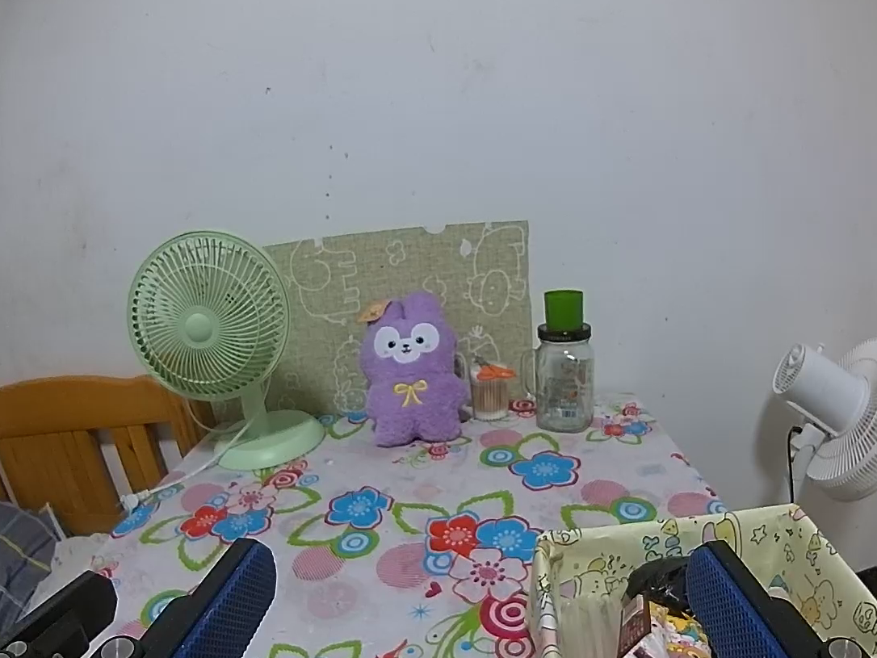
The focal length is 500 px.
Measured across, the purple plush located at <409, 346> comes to 0.122 m.
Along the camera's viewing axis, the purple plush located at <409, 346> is 0.679 m out.
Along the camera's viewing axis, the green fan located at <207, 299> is 0.511 m out.
